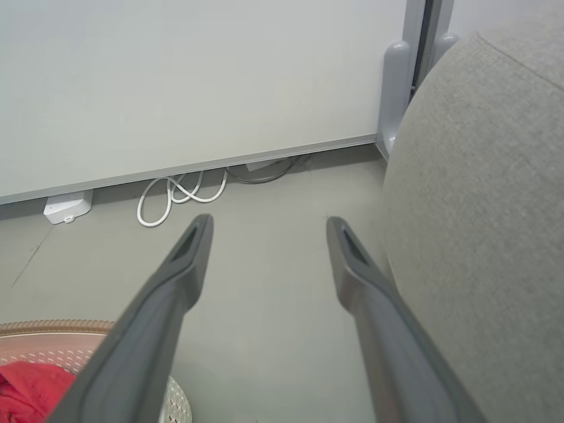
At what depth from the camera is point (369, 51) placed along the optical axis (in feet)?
1.46

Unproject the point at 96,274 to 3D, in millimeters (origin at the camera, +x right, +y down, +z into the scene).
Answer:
(-338, 115, 505)

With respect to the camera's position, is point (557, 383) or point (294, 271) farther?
point (294, 271)

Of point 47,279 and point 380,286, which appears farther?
point 47,279

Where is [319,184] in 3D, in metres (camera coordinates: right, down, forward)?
(0.076, -0.055, 0.597)

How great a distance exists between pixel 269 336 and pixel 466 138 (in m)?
0.34

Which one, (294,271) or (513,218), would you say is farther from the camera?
(294,271)

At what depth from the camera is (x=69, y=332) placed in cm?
27.7

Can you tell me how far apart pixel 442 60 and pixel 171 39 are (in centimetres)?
36.5

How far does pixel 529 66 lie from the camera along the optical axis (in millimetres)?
149

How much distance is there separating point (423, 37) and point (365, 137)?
0.599ft

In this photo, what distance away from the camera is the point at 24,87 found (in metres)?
0.43

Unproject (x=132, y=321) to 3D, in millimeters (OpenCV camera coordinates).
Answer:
(-34, 25, 64)

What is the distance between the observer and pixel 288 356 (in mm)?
374

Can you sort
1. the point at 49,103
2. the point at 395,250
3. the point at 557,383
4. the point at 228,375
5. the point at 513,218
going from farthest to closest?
the point at 49,103, the point at 228,375, the point at 395,250, the point at 513,218, the point at 557,383

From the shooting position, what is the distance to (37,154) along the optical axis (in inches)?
20.41

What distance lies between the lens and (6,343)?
0.28 metres

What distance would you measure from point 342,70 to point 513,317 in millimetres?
433

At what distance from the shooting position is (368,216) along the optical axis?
0.52 metres

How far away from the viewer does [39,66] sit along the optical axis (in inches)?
16.28

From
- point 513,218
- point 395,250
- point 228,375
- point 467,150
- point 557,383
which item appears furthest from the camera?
point 228,375

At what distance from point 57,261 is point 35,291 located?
6.6 cm

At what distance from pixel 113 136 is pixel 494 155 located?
56.0cm
